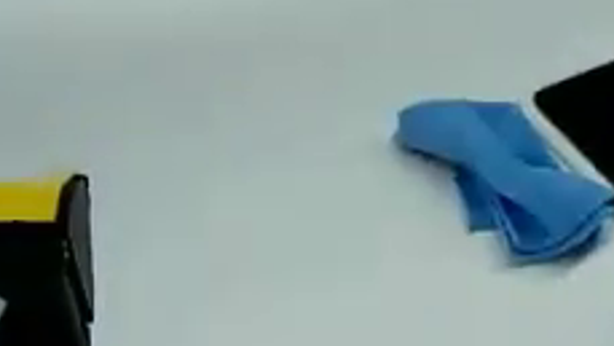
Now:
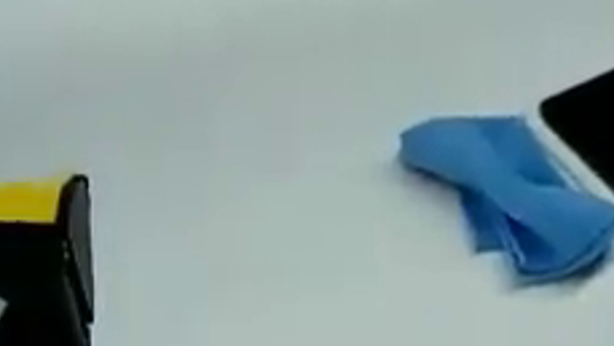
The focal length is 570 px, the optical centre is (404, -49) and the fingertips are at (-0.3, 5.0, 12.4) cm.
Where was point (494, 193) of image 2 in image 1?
[488, 173]
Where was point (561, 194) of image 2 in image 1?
[553, 175]
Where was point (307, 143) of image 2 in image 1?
[305, 125]
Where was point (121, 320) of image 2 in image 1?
[121, 313]
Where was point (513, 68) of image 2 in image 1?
[507, 60]
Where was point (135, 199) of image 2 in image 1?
[133, 180]
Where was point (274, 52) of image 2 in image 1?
[275, 39]
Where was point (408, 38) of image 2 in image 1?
[407, 28]
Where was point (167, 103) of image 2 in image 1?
[167, 87]
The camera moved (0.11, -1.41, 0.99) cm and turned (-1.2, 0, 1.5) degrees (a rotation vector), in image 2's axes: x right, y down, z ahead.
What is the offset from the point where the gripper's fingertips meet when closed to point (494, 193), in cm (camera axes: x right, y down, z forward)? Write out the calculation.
In image 1: (488, 173)
Lens distortion: too large to triangulate
Depth: about 25.2 cm
Right of the camera: about 4.3 cm
Down from the camera: about 11.6 cm
From the fingertips = (right, down, depth) - fingertips = (4.3, 11.6, 25.2) - (-0.3, 5.0, 12.4) = (4.6, 6.6, 12.8) cm
Between the fingers? no
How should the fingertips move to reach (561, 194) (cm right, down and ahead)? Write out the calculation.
In image 1: (553, 175)
Lens distortion: too large to triangulate
Depth: about 24.9 cm
Right of the camera: about 7.6 cm
Down from the camera: about 11.7 cm
From the fingertips = (right, down, depth) - fingertips = (7.6, 11.7, 24.9) - (-0.3, 5.0, 12.4) = (7.9, 6.7, 12.5) cm
Between the fingers? no
